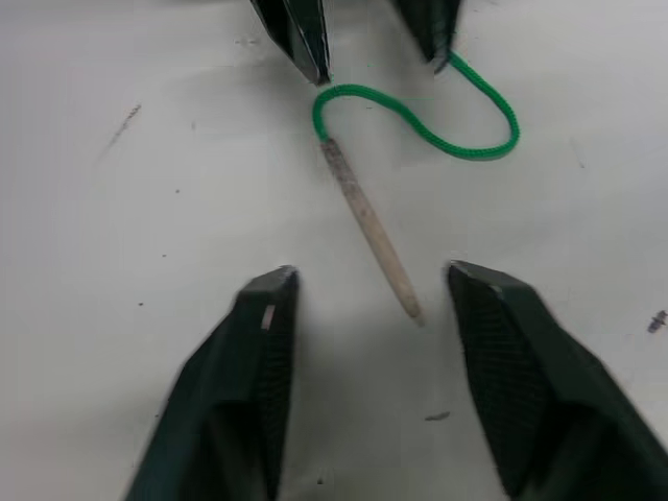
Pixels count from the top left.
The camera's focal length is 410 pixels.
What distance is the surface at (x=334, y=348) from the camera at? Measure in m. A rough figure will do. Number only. 0.10
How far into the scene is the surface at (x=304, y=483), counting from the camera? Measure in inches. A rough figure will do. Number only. 3
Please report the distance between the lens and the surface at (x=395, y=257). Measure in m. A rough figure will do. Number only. 0.11
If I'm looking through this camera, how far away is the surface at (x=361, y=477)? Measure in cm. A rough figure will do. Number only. 8
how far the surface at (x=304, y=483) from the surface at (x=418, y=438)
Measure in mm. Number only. 26
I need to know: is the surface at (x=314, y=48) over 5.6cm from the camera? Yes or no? yes
